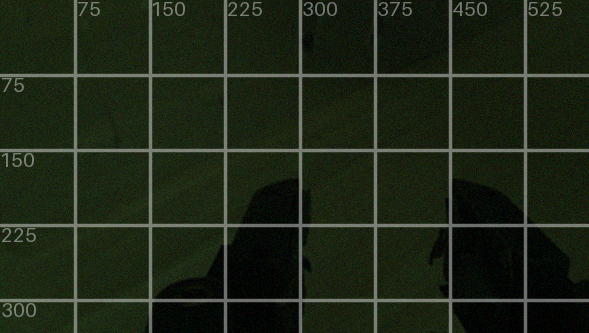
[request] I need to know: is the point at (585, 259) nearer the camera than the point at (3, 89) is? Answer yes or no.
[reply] no
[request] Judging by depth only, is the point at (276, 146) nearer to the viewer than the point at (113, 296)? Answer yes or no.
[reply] no
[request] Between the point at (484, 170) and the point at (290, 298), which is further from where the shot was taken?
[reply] the point at (484, 170)
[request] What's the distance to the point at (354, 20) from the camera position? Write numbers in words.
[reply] one hundred eighty-one millimetres
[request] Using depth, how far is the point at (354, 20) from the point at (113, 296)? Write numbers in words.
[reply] one hundred twenty-seven millimetres
